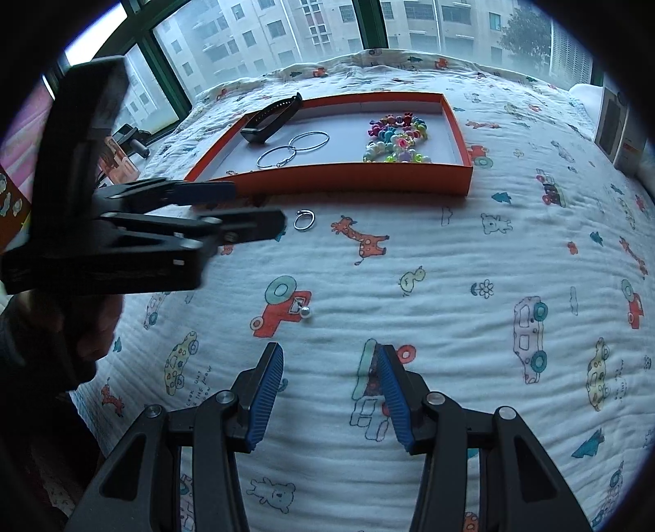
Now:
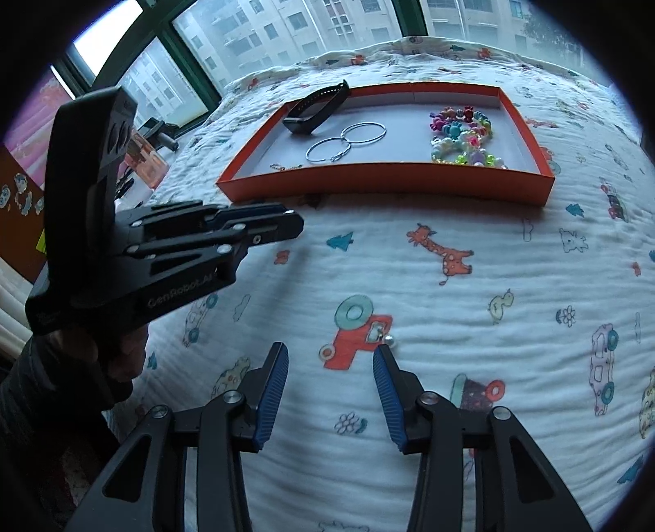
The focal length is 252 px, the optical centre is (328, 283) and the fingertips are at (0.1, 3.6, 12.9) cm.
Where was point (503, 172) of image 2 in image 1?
[424, 166]
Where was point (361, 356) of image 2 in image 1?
[284, 325]
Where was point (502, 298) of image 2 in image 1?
[413, 274]
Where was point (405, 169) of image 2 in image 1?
[337, 169]
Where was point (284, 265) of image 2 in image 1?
[229, 255]
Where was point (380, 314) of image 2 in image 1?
[302, 290]
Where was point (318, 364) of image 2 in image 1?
[249, 334]
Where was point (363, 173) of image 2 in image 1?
[302, 175]
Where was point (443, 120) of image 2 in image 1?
[381, 126]
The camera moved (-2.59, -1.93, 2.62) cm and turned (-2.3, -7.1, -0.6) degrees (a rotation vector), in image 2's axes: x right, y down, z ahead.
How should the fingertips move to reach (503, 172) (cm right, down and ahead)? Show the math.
In image 1: (424, 166)
Lens distortion: too large to triangulate
Estimated depth ≈ 12.2 cm
Right of the camera ≈ 11.3 cm
Down from the camera ≈ -7.2 cm
From the fingertips = (right, down, depth) − fingertips = (11.3, -7.2, 12.2) − (0.1, 3.6, 12.9) = (11.2, -10.8, -0.7) cm
Between the fingers? no
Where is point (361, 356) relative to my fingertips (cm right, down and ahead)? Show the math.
In image 1: (284, 325)
Lens distortion: small
Corrected for the turn = (284, 325) rotated by (2.3, 7.1, 0.6) degrees = (315, 314)
Shift in x = 315 − 361 = -46 px
Pixels from centre = 315 − 328 = -13 px
Depth = (focal length × move right − pixels from centre × move ahead) / shift = (252 × (-2.59) − (-13) × 2.62) / (-46) = (-652.68 − (-34.06)) / (-46) = -618.62 / (-46) = 13.4 cm
Right of the camera ≈ 1.8 cm
Down from the camera ≈ 4.1 cm
From the fingertips = (right, down, depth) − fingertips = (1.8, 4.1, 13.4) − (0.1, 3.6, 12.9) = (1.7, 0.5, 0.5) cm
Between the fingers? yes
